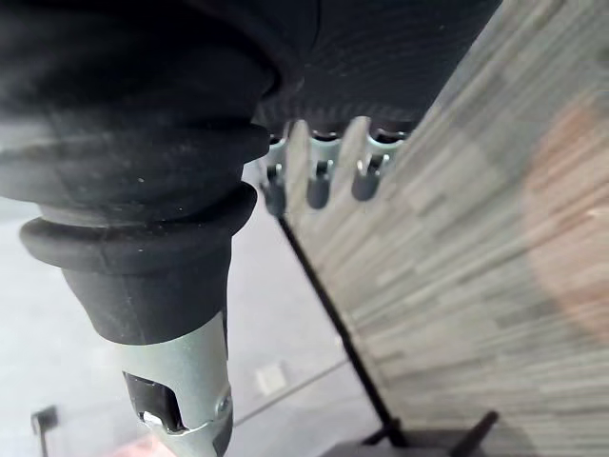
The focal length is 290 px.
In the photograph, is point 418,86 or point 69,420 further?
point 69,420

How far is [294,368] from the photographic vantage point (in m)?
1.066

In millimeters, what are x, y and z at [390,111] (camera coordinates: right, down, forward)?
(33, -45, 101)

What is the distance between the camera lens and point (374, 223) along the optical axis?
90.3 centimetres

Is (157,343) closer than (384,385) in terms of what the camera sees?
Yes

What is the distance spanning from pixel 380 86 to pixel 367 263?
36.23 inches

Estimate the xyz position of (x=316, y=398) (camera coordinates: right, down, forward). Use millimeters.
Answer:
(68, 571, 1040)

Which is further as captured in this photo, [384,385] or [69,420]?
[384,385]

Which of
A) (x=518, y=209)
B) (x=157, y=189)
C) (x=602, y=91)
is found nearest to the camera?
(x=157, y=189)

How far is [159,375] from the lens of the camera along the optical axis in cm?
6.7

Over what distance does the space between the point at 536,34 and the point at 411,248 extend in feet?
1.673

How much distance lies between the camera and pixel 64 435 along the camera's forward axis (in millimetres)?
762

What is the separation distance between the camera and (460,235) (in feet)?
2.253

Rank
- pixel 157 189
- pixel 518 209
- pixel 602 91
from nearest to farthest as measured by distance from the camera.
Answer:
pixel 157 189 → pixel 602 91 → pixel 518 209

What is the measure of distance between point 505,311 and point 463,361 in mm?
204

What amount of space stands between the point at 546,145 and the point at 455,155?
6.37 inches

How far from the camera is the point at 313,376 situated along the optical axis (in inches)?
42.32

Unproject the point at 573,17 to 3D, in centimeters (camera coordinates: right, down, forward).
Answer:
(43.4, -35.0, 43.7)

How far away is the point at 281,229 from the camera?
4.492ft

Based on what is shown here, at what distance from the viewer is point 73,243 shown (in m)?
0.051

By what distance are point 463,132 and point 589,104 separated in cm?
19.7

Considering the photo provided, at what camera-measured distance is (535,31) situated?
1.577ft
